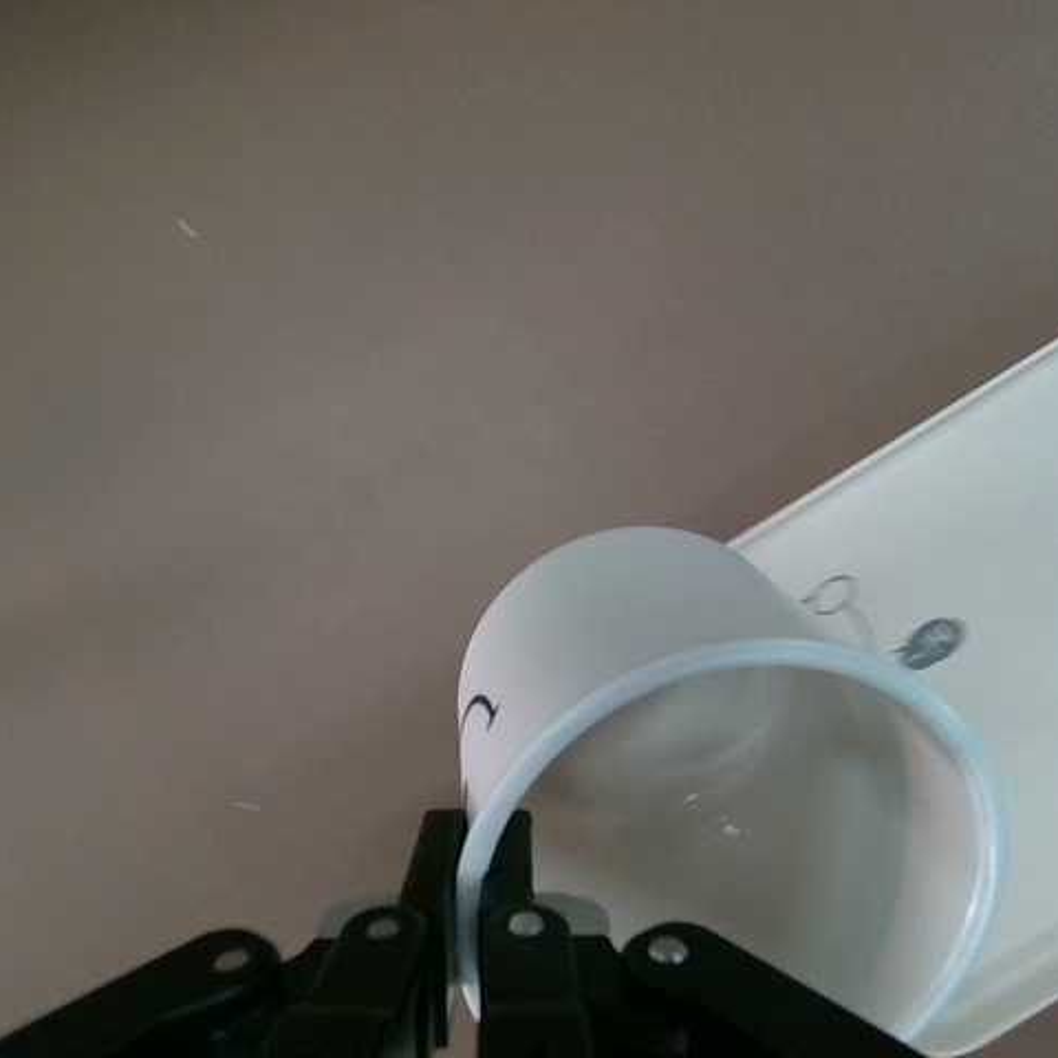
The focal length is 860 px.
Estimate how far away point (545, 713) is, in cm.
13.4
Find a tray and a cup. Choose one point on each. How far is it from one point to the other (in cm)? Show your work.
Tray: pixel (1026, 549), depth ~ 33.7 cm
Cup: pixel (748, 776), depth ~ 21.0 cm
Difference in the image plane ~ 15.3 cm
Depth difference = 33.7 - 21.0 = 12.7 cm
Total distance = sqrt(difference in the image plane**2 + depth difference**2) = sqrt(15.3**2 + 12.7**2) = 19.9 cm
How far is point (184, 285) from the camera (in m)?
0.341
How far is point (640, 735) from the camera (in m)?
0.220
